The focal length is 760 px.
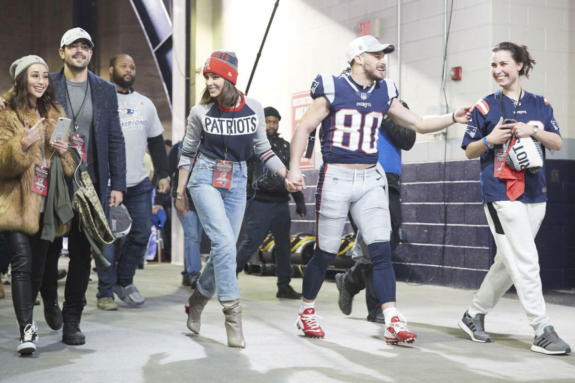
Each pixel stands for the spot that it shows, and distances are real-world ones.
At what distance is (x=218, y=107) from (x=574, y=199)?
446cm

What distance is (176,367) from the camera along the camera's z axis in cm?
359

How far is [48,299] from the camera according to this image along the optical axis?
447 cm

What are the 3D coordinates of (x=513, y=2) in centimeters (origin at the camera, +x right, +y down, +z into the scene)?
(212, -177, 713)

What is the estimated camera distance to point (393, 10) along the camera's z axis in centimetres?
826

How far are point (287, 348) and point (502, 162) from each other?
5.14ft

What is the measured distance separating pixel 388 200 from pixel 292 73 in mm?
5528

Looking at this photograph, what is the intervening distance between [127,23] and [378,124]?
7.84 m

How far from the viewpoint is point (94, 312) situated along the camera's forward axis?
218 inches

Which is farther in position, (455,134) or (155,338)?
(455,134)

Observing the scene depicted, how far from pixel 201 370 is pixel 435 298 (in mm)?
3587

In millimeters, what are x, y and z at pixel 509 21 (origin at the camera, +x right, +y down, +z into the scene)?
(2076, -1588, 7109)

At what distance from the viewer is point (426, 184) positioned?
783cm

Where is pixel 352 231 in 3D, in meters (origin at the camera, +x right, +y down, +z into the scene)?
(0.74, 0.46, 8.69)

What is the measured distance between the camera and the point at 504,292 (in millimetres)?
4410

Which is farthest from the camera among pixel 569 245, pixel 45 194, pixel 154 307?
pixel 569 245

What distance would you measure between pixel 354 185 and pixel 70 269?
1.68 m

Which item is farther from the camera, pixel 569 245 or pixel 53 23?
pixel 53 23

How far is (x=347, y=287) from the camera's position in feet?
17.3

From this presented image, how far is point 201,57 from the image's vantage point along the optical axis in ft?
37.3

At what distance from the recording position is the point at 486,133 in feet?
14.3

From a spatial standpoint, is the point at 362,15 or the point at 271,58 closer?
the point at 362,15

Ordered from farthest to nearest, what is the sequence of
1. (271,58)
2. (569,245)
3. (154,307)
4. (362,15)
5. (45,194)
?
(271,58) > (362,15) > (569,245) > (154,307) > (45,194)
